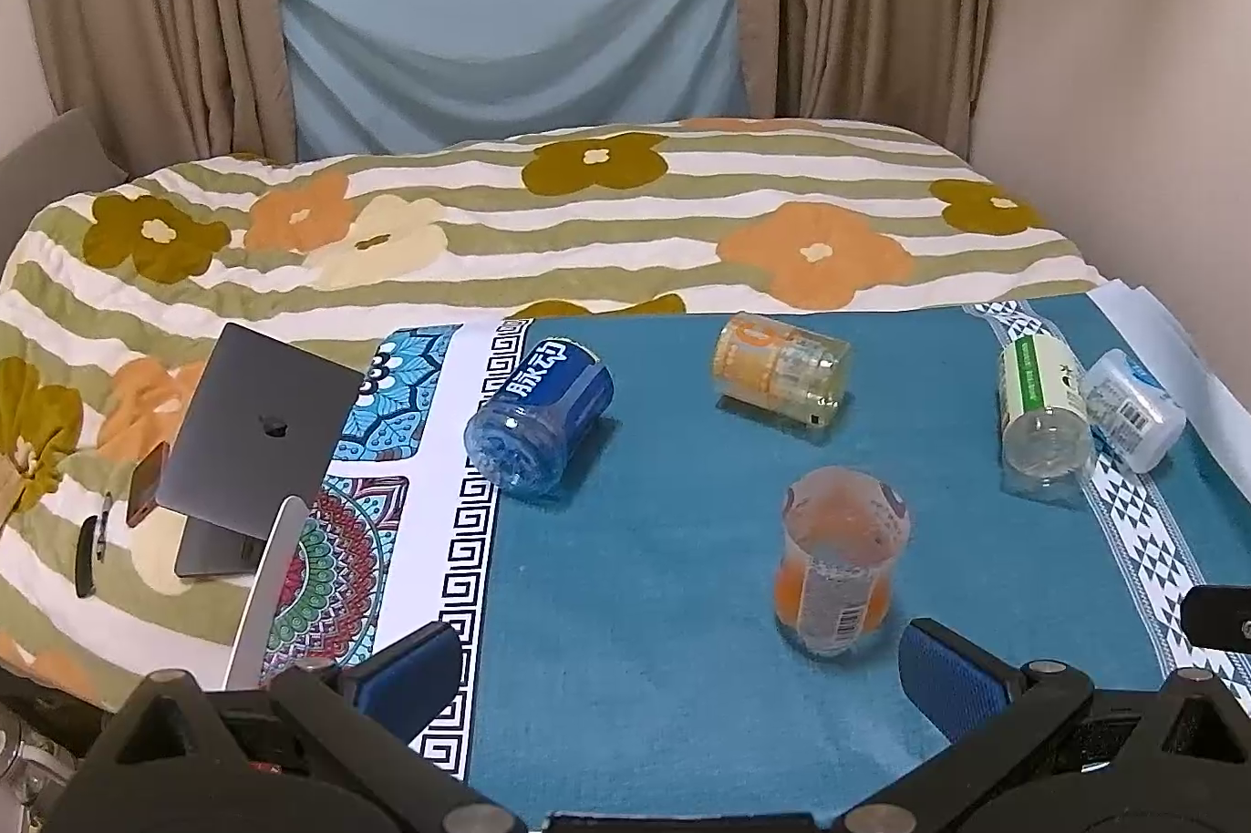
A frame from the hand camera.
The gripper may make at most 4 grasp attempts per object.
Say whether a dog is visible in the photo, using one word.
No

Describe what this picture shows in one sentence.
Two gripper jaws reach over a teal cloth holding several plastic bottles or cups, with a laptop lying on a flower-patterned bed beside it.

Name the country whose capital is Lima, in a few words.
Peru

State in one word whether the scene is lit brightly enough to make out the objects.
Yes

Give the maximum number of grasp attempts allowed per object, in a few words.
4 attempts

